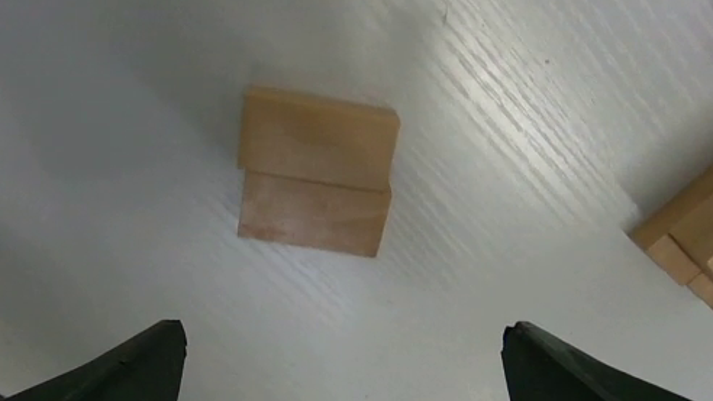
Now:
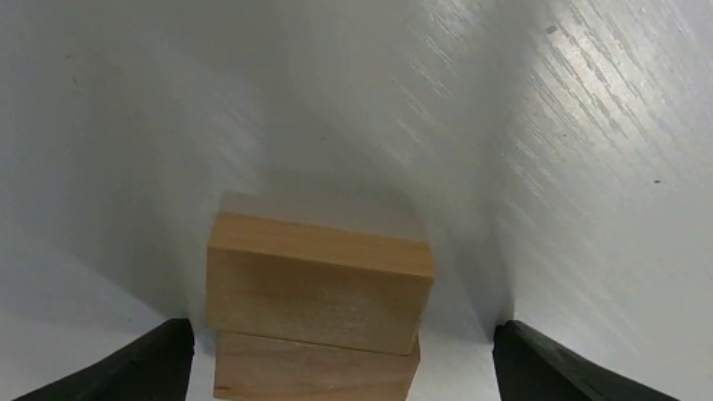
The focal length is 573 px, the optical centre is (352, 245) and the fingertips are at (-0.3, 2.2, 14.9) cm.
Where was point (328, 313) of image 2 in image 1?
[327, 156]
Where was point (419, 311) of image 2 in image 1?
[391, 154]
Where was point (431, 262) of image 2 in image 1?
[397, 118]
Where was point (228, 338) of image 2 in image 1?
[255, 179]
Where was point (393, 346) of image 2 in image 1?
[373, 184]
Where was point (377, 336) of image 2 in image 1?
[362, 175]
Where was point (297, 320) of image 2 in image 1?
[306, 162]
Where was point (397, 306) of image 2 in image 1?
[376, 148]
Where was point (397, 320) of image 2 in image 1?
[376, 161]
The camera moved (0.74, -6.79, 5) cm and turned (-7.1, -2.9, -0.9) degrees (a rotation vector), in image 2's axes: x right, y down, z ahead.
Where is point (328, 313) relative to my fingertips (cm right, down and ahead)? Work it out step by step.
Same point in image 1: (327, 156)
Lens distortion: small
Corrected for the turn = (327, 156) rotated by (7.1, 2.9, 0.9) degrees = (358, 81)
Disparity in y = 81 - 313 = -232 px
Pixels from centre = 81 - 245 = -164 px
Depth = (focal length · move down - pixels from centre · move ahead) / disparity = (573 · (-6.79) - (-164) · 5) / (-232) = (-3890.67 - (-820)) / (-232) = -3070.67 / (-232) = 13.2 cm
Right of the camera = (x - centre x) · depth / focal length = (328 - 352) · 13.2 / 573 = -0.6 cm
Down from the camera = (y - centre y) · depth / focal length = (313 - 245) · 13.2 / 573 = 1.6 cm
From the fingertips = (right, down, depth) - fingertips = (-0.6, 1.6, 13.2) - (-0.3, 2.2, 14.9) = (-0.3, -0.6, -1.7) cm
Is that point where the fingertips would close? maybe
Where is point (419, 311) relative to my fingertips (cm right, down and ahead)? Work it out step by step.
Same point in image 1: (391, 154)
Lens distortion: small
Corrected for the turn = (391, 154) rotated by (7.1, 2.9, 0.9) degrees = (424, 80)
Disparity in y = 80 - 311 = -231 px
Pixels from centre = 80 - 245 = -165 px
Depth = (focal length · move down - pixels from centre · move ahead) / disparity = (573 · (-6.79) - (-165) · 5) / (-231) = (-3890.67 - (-825)) / (-231) = -3065.67 / (-231) = 13.3 cm
Right of the camera = (x - centre x) · depth / focal length = (419 - 352) · 13.3 / 573 = 1.6 cm
Down from the camera = (y - centre y) · depth / focal length = (311 - 245) · 13.3 / 573 = 1.5 cm
From the fingertips = (right, down, depth) - fingertips = (1.6, 1.5, 13.3) - (-0.3, 2.2, 14.9) = (1.9, -0.7, -1.6) cm
Is that point where the fingertips would close? maybe
